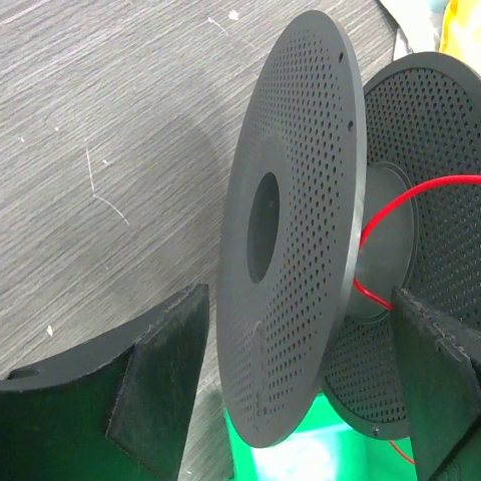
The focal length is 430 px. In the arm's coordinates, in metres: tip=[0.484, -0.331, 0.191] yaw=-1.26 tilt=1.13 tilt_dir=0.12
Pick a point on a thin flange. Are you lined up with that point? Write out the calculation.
Thin flange: at (292, 220)
Spot straight below the gripper: (298, 294)
Offset right in the image ≈ 0.000 m
Offset up in the image ≈ 0.028 m
Image right, in the arm's axes = (cos(yaw), sin(yaw)) = (cos(-1.26), sin(-1.26)) = (0.306, -0.952)
Image up, in the arm's axes = (-sin(yaw), cos(yaw)) = (0.952, 0.306)
Move = offset right × image right + offset up × image up = 0.000 × (0.306, -0.952) + 0.028 × (0.952, 0.306) = (0.027, 0.009) m
New position = tip + move = (0.484, -0.331) + (0.027, 0.009) = (0.511, -0.322) m
Distance to move = √(0.027² + 0.009²) = 0.028 m
Lined up (within 0.02 m)? 0.028 ≥ 0.02, so no
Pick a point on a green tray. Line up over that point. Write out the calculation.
Green tray: at (325, 453)
Spot straight below the gripper: (298, 294)
Offset right in the image ≈ 0.085 m
Offset up in the image ≈ -0.096 m
Image right, in the arm's axes = (cos(yaw), sin(yaw)) = (cos(-1.26), sin(-1.26)) = (0.306, -0.952)
Image up, in the arm's axes = (-sin(yaw), cos(yaw)) = (0.952, 0.306)
Move = offset right × image right + offset up × image up = 0.085 × (0.306, -0.952) + (-0.096) × (0.952, 0.306) = (-0.065, -0.110) m
New position = tip + move = (0.484, -0.331) + (-0.065, -0.110) = (0.419, -0.441) m
Distance to move = √((-0.065)² + (-0.110)²) = 0.128 m
Lined up before the move (within 0.02 m)? 0.128 ≥ 0.02, so no
